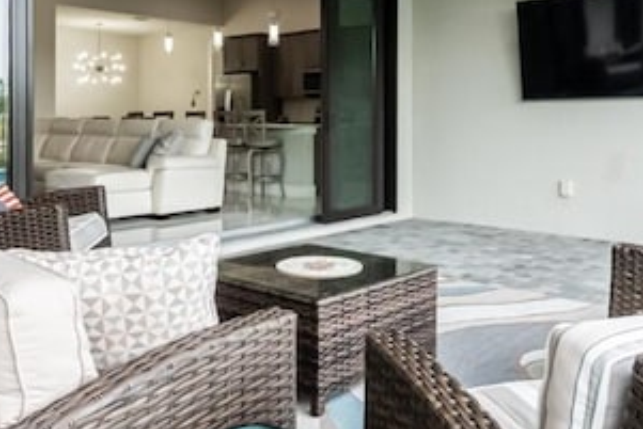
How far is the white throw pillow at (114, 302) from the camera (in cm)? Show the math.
Edge pixels: (9, 252), (214, 234)
Actual size ≈ 37.4 cm
Size in pixels = √((214 - 9)² + (252 - 234)²) = 206 px
Focal length ≈ 700 px
Distance = focal length · actual size / size in pixels = 700 · 37.4 / 206 = 127.1 cm
